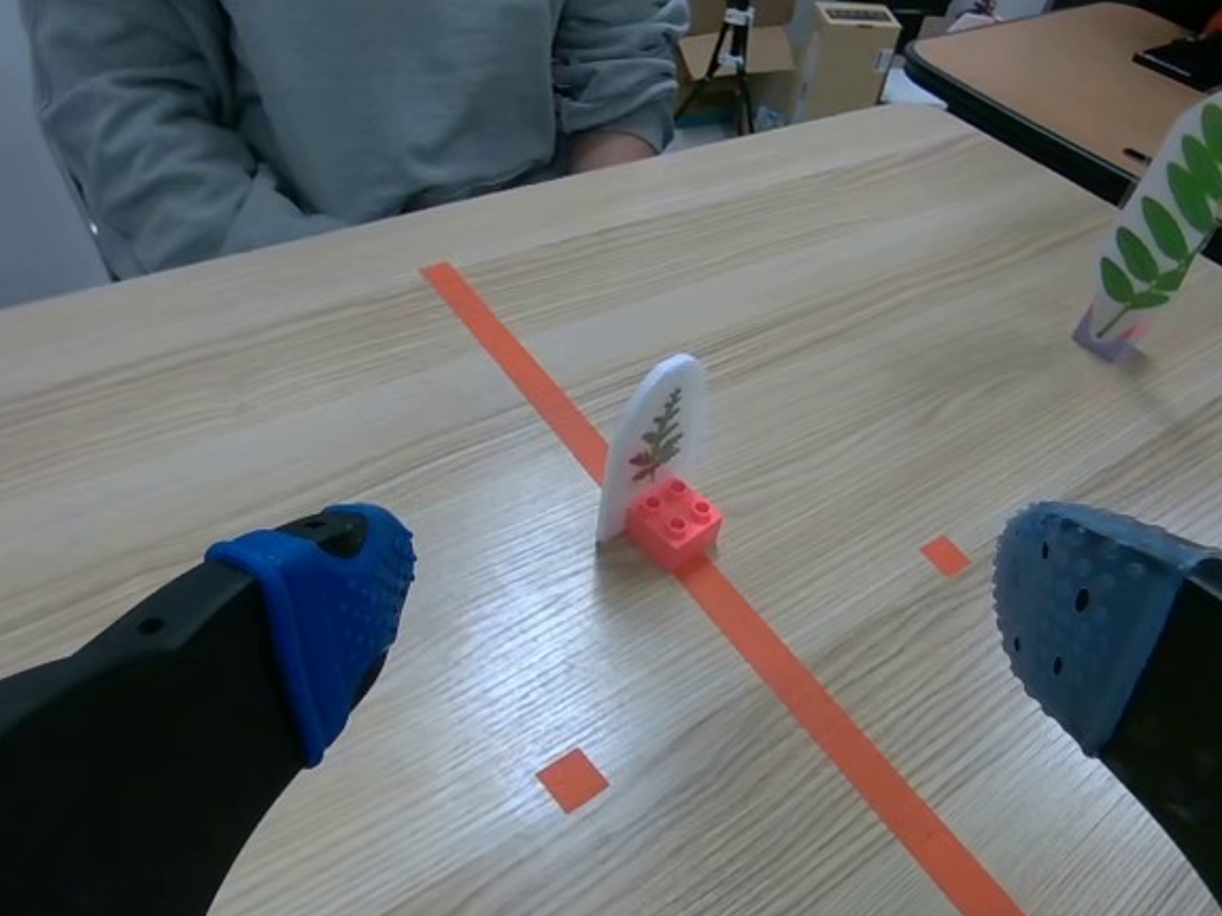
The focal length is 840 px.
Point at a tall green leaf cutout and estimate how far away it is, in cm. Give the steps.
Position in the image: (1167, 219)
Opposite edges: (1140, 183), (1214, 229)
Size in pixels = √((1214 - 1140)² + (229 - 183)²) = 87 px
Actual size ≈ 4.8 cm
Distance = focal length × actual size / size in pixels = 840 × 4.8 / 87 = 46.3 cm
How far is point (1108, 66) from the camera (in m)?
0.83
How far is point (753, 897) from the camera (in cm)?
30.2
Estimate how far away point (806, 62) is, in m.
1.73
